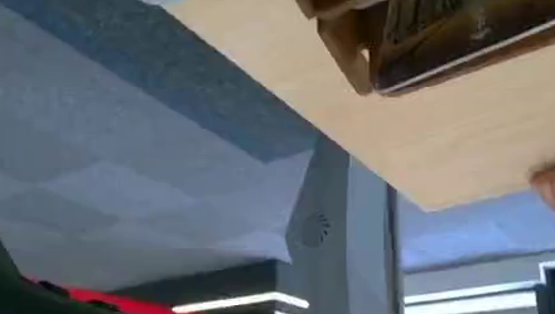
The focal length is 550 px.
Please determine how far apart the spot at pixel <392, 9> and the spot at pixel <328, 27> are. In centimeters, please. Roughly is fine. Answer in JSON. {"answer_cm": 3}
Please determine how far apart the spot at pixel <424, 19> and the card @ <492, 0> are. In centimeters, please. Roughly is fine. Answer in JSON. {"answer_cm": 2}
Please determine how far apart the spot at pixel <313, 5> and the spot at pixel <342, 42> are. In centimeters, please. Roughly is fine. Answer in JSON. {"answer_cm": 2}
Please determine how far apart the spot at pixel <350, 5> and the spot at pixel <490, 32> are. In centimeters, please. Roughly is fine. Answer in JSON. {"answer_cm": 7}
